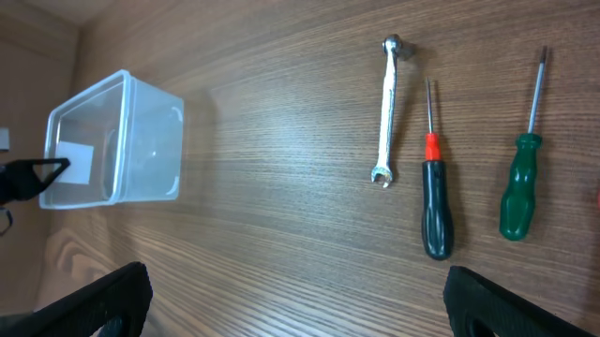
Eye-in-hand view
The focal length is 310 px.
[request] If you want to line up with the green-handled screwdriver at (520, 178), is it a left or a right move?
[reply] right
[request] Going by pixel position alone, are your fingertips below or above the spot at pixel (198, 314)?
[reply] above
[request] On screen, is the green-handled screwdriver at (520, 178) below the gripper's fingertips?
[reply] no
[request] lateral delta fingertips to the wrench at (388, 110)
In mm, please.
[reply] right 77 millimetres
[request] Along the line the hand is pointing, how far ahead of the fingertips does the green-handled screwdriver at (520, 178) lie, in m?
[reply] 0.112 metres
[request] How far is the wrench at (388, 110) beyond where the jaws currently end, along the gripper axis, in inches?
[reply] 7.4 inches
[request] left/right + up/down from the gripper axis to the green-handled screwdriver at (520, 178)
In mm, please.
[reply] right 150 millimetres, then down 20 millimetres
